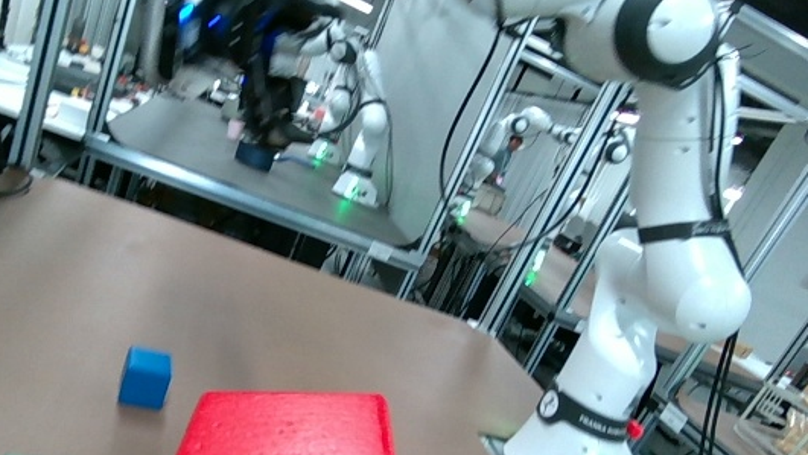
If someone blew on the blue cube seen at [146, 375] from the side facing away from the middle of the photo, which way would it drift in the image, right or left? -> right
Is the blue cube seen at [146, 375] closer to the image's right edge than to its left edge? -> no
